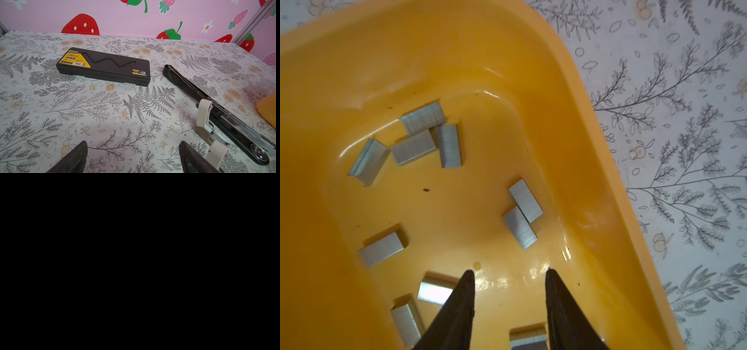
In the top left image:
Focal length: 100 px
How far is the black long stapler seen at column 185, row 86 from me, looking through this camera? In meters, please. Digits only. 0.271
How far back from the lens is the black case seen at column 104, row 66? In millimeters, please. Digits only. 266
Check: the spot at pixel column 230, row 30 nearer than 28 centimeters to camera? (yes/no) no
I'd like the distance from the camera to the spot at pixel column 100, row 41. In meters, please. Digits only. 0.389
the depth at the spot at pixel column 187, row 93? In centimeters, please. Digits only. 28.2
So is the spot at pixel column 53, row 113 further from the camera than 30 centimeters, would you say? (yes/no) no
